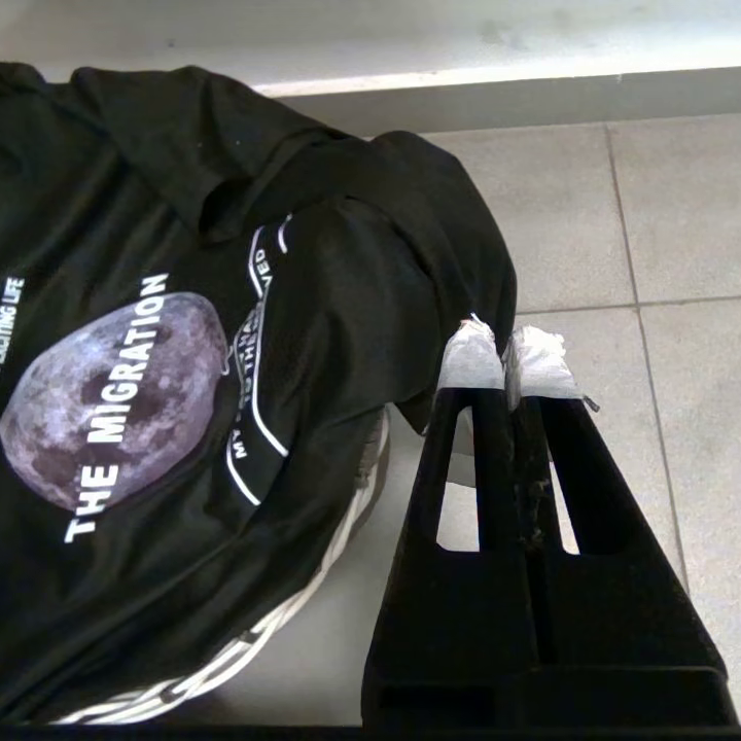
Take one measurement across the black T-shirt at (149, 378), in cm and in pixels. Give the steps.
Real size ≈ 31.2 cm
Edge pixels: (149, 73), (149, 681)
Size in pixels = 681 - 73 = 608 px
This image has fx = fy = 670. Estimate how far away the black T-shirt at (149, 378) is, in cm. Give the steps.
Distance from the camera = focal length * real size / size in pixels = 670 * 31.2 / 608 = 34.4 cm
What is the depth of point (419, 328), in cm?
26.0
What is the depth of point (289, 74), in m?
0.670
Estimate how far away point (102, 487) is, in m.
0.317
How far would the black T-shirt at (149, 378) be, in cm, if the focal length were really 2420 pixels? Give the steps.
Distance from the camera = focal length * real size / size in pixels = 2420 * 31.2 / 608 = 124.2 cm
